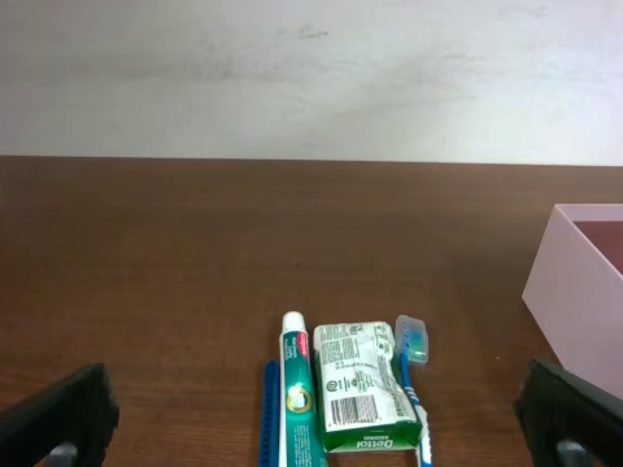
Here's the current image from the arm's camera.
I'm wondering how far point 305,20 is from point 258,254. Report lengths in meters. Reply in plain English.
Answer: Best guess: 0.309 metres.
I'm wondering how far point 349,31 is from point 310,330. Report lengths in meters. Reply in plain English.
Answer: Best guess: 0.387 metres.
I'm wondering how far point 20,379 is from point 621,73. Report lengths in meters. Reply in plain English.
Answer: Best guess: 0.724 metres.
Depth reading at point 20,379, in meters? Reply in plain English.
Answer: Depth: 0.298 metres.
